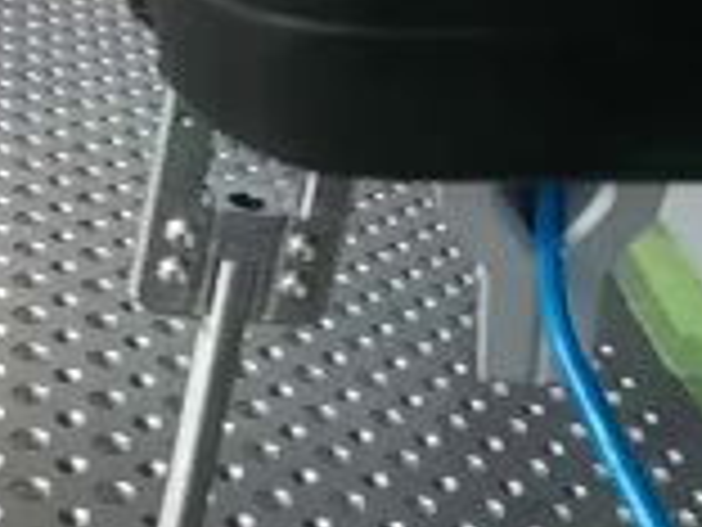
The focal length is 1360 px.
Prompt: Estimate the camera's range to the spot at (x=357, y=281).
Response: 46.8cm.

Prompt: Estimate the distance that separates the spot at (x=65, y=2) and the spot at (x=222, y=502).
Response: 36.5cm.

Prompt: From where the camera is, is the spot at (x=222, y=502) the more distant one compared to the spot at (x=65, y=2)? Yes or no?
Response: No.

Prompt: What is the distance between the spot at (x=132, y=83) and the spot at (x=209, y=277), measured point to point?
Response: 37.4cm.

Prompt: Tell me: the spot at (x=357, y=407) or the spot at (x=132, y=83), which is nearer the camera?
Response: The spot at (x=357, y=407).

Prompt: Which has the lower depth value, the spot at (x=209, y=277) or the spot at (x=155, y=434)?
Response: The spot at (x=209, y=277).

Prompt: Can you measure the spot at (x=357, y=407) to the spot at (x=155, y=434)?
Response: 6.3cm.

